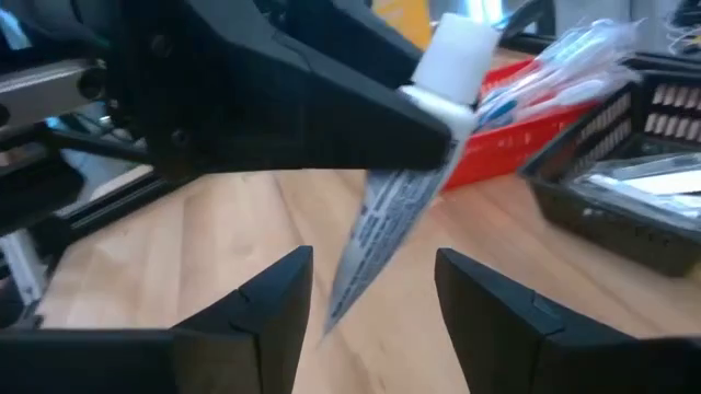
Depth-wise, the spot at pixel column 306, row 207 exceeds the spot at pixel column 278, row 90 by 30.8 cm.
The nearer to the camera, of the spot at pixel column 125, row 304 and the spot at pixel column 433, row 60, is the spot at pixel column 433, row 60.
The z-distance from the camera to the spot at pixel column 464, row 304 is 8.6 cm.
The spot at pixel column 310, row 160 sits 9.9 cm from the camera.
